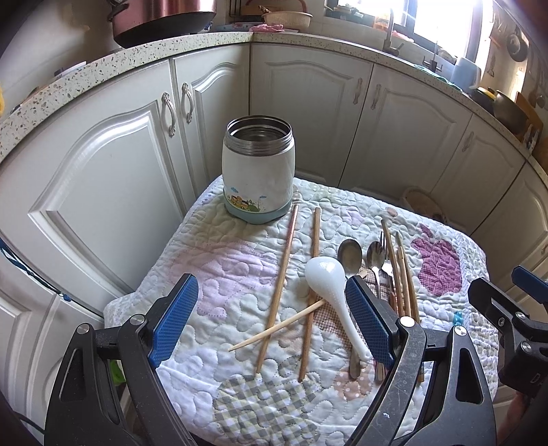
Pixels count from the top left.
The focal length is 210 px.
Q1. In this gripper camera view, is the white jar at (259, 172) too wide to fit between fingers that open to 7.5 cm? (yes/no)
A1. yes

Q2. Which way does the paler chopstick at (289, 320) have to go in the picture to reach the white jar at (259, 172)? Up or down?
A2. up

